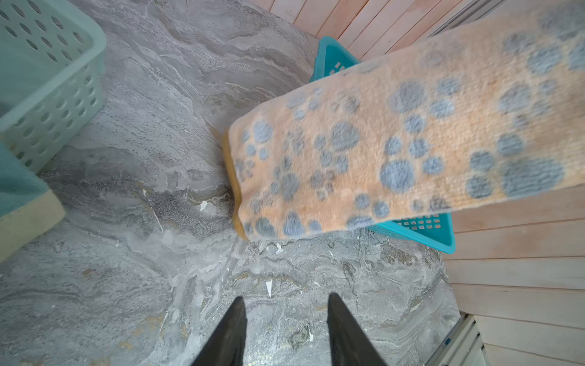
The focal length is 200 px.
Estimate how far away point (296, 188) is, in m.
0.204
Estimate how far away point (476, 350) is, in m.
0.540
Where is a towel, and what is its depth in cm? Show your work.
Pixel: (445, 126)
Endpoints: (396, 51), (430, 214)
Span in pixels = sqrt((430 - 396)^2 + (214 - 51)^2) = 167 px
Real span ≈ 13.0 cm
Distance from the camera = focal length * real span / span in pixels = 200 * 13.0 / 167 = 15.6 cm
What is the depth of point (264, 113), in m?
0.225
